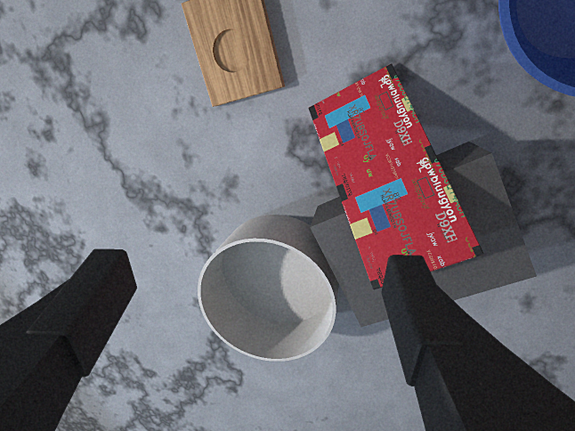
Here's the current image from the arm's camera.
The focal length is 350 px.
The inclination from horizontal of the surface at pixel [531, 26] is 0 deg.
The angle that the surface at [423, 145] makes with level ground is 34 deg.
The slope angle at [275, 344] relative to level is 90 deg.
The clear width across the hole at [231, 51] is 32 mm.
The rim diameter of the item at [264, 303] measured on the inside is 116 mm.
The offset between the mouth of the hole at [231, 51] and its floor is 3 mm.
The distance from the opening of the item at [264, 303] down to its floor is 51 mm.
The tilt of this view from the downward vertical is 23 deg.
